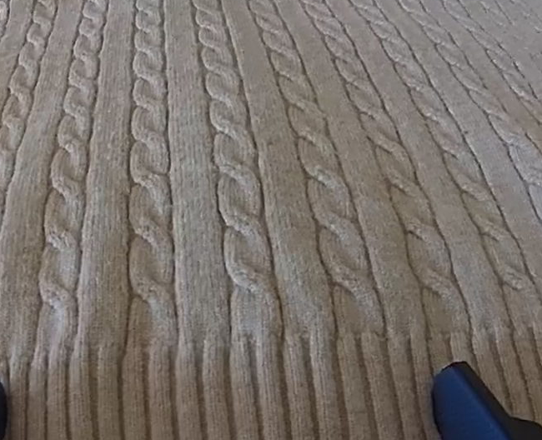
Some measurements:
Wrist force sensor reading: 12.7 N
Between point (x=347, y=107) and point (x=246, y=106), what's the distance? Measure in inches.
1.3 inches.
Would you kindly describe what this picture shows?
A beige cable-knit garment with a ribbed edge fills the view, with dark blue gripper fingertips showing at the lower edges.
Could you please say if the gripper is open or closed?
It is open
Verify: point (x=311, y=55) has smaller depth from the camera than point (x=262, y=252).
No.
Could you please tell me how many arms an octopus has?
An octopus has eight arms.
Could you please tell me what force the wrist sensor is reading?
12.7 N
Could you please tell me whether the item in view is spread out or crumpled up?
Spread out
How far is it from the sweater at (x=308, y=155) over to point (x=311, y=55)? Measure in inches.
2.2 inches.
Tell me if the sweater at (x=308, y=155) is farther away than point (x=144, y=355).
Yes.
